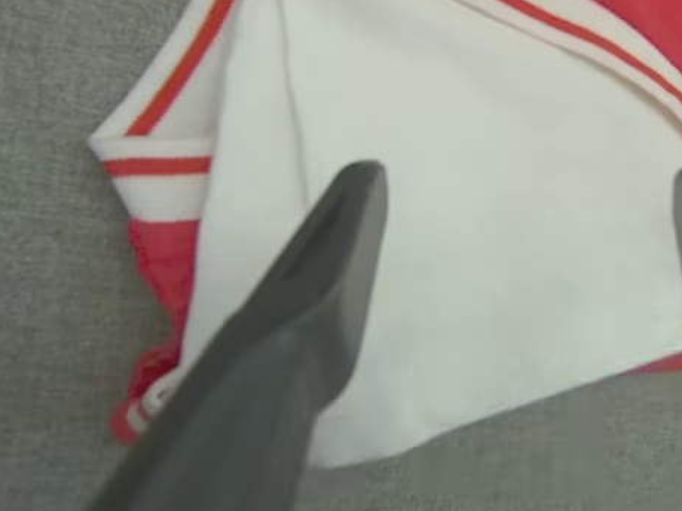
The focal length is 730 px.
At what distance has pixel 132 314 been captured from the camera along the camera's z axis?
0.519 ft

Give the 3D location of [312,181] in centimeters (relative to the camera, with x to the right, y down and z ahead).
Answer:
(-0.6, -1.6, 15.6)

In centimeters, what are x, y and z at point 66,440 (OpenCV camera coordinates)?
(-5.0, 3.4, 15.6)

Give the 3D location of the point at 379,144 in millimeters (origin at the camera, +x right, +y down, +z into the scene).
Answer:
(9, -25, 165)

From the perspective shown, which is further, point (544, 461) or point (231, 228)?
point (544, 461)

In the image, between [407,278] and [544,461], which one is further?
[544,461]

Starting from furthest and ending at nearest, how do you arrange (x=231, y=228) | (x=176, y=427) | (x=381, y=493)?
(x=381, y=493), (x=231, y=228), (x=176, y=427)

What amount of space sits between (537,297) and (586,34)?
0.072m

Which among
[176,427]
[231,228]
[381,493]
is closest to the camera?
[176,427]

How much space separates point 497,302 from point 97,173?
0.296 feet

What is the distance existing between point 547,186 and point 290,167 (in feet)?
0.222

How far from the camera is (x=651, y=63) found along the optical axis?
0.187 meters

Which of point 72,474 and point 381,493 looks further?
point 381,493

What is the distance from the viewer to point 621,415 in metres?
0.210

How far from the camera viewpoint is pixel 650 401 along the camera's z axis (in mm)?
214

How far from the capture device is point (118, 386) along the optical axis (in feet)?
0.519

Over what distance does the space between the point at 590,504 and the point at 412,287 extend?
97mm

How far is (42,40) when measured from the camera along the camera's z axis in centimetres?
15.2

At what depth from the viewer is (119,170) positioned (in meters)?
0.149

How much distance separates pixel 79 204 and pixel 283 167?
0.039 meters

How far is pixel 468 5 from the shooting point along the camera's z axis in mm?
175

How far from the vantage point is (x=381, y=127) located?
16.6 centimetres
